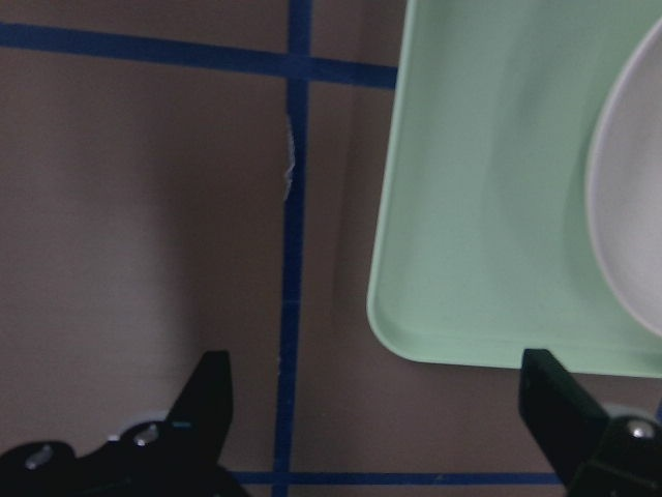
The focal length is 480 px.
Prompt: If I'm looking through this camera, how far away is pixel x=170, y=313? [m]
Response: 0.234 m or so.

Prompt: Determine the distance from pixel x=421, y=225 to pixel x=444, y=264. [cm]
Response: About 2.6 cm, straight-line.

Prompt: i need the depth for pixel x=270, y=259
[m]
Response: It's about 0.234 m away.

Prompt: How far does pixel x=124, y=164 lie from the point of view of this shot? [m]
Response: Somewhere near 0.208 m.

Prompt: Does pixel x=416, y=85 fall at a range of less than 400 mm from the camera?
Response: yep

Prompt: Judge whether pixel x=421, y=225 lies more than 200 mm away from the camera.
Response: yep

